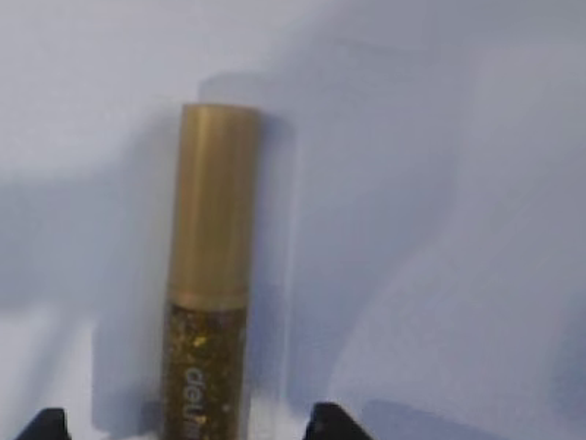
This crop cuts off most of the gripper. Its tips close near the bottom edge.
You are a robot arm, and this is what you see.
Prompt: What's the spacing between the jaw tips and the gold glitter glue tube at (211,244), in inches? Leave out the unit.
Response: 1.2

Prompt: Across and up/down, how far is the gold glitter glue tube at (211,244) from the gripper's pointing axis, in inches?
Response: 0.2 right, then 1.2 up

